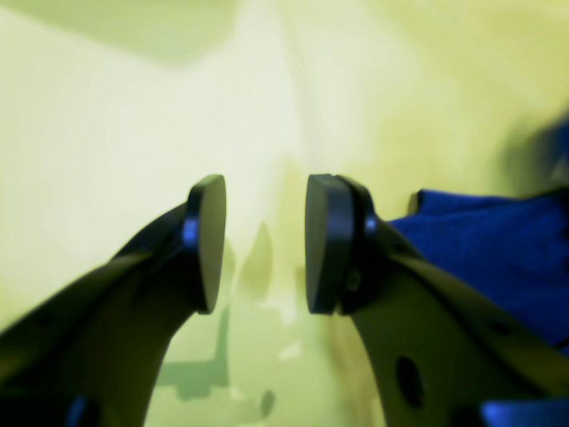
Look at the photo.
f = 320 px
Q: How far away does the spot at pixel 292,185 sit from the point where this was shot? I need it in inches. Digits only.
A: 8.1
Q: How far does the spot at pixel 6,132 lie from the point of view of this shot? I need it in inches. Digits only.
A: 6.9
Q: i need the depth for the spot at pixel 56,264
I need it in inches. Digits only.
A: 6.9
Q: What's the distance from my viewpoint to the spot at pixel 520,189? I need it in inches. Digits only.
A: 9.6
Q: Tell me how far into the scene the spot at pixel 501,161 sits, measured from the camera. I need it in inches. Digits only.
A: 9.5
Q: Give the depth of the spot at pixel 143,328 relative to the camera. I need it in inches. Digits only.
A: 2.9
